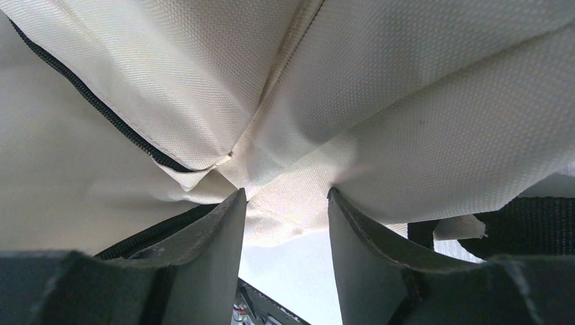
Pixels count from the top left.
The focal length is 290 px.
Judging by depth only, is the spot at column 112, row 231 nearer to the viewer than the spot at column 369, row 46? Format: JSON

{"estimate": false}

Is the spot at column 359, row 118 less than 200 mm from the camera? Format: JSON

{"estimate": true}

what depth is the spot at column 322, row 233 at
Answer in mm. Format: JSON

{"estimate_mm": 227}

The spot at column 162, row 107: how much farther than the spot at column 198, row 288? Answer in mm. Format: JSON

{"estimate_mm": 78}

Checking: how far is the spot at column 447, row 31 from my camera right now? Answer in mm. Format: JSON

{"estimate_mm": 72}

